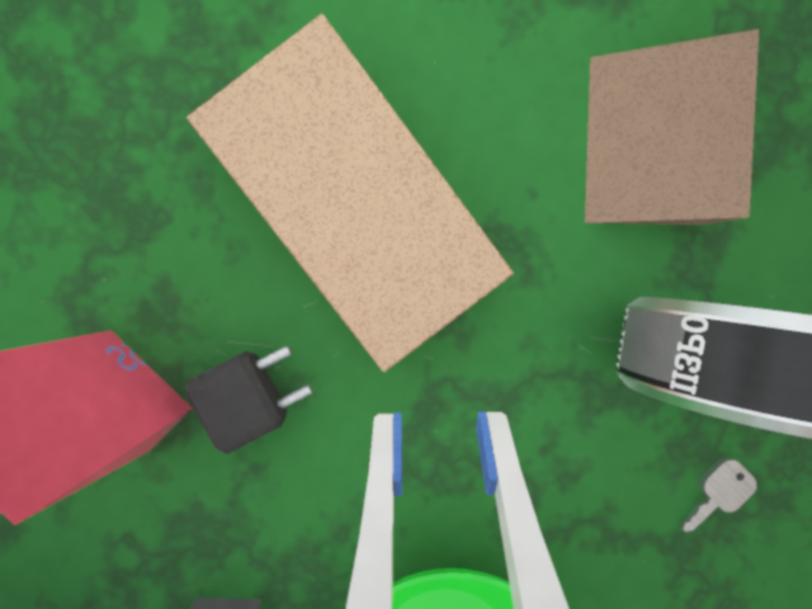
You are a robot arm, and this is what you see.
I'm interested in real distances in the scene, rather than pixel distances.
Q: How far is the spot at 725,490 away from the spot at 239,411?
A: 221 millimeters
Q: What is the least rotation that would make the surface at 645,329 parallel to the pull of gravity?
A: 5 deg
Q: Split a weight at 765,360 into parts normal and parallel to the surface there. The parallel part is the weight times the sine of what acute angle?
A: 36 deg
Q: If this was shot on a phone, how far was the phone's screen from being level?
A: 4 deg
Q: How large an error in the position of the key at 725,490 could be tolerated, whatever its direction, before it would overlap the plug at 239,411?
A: 182 millimeters
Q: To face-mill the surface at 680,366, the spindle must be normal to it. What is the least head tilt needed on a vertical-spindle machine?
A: 64 deg
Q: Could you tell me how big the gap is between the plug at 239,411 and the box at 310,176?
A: 27 millimeters
